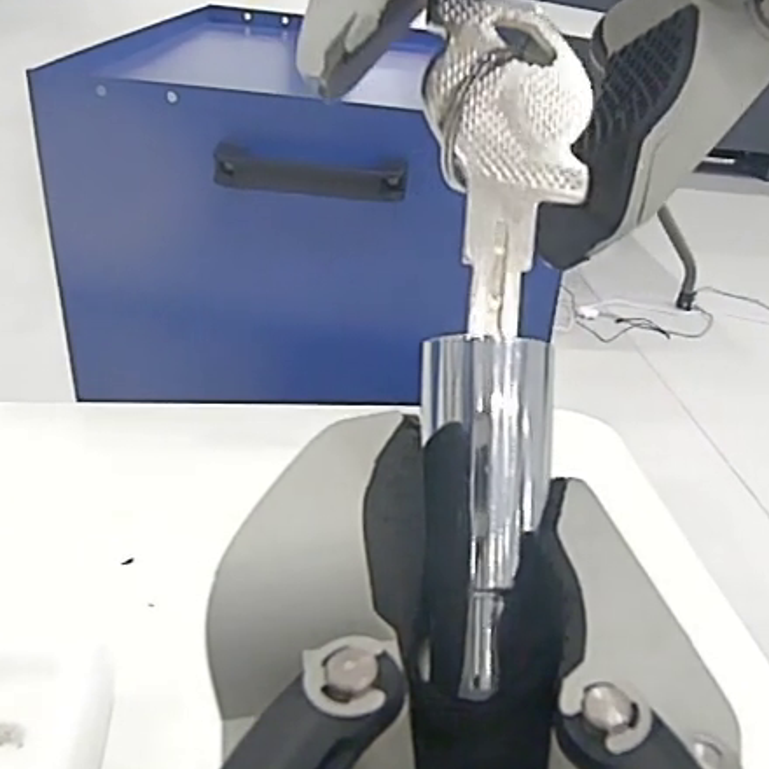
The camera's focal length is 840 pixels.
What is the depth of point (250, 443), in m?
0.611
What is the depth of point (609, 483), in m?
0.621
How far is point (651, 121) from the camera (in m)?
0.133
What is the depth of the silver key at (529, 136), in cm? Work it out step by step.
Physical span ~ 2.1 cm
Edge pixels: (440, 161), (589, 121)
Span in the image = sqrt((589 - 440)**2 + (161 - 121)**2) = 154 px
Depth = focal length * physical span / span in the image = 840 * 2.1 / 154 = 11.5 cm
